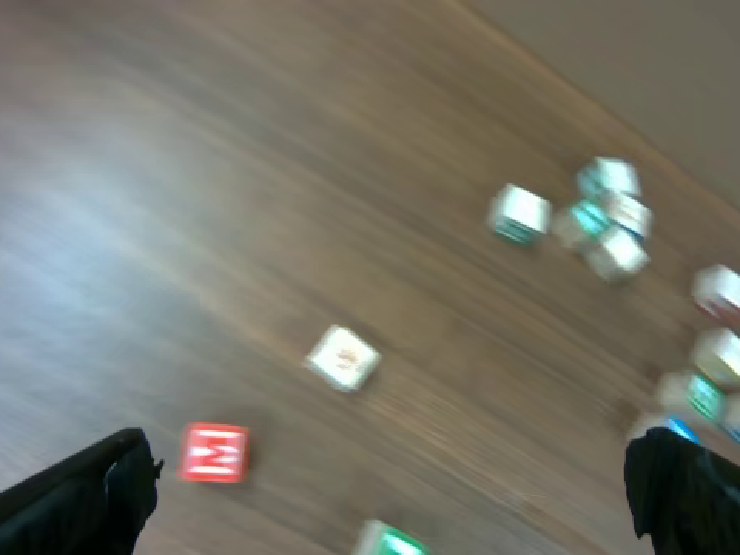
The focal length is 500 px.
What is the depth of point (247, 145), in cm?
37.4
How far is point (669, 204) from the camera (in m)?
0.493
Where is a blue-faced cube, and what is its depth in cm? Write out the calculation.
Position in the image: (518, 208)
Opposite edges: (508, 237), (531, 193)
Size in pixels = √((531 - 508)² + (237 - 193)²) = 50 px
Actual size ≈ 3.9 cm
Distance = focal length × actual size / size in pixels = 500 × 3.9 / 50 = 39.0 cm
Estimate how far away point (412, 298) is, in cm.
37.9
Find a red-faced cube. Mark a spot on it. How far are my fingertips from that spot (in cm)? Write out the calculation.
Where the fingertips would meet: at (394, 455), depth ≈ 9.5 cm
Red-faced cube: at (215, 447), depth ≈ 28.2 cm
Forward = object depth - fingertip depth = 28.2 - 9.5 = 18.7 cm
Right of the fingertips ≈ -10.4 cm
Down from the fingertips ≈ 6.2 cm
Straight-line distance = √(forward² + right² + down²) = √(18.7² + (-10.4)² + 6.2²) = 22.3 cm
